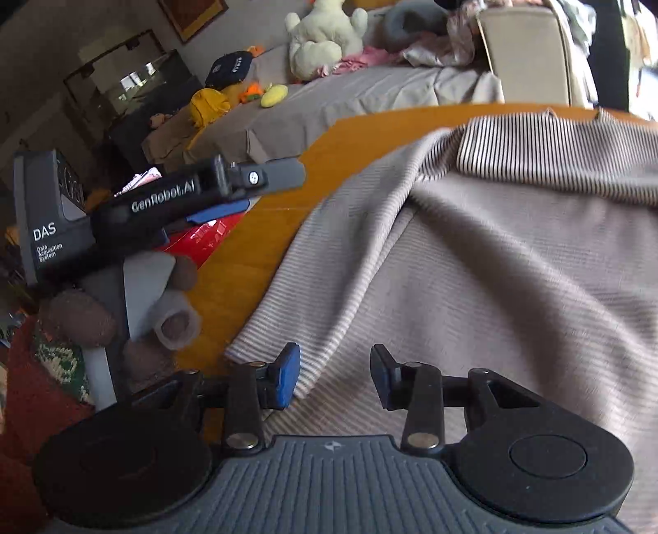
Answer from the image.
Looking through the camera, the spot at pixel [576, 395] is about 10.5 cm away.
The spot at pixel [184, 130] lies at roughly 186.1 cm from the camera.
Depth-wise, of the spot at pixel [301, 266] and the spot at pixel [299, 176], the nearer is the spot at pixel [299, 176].
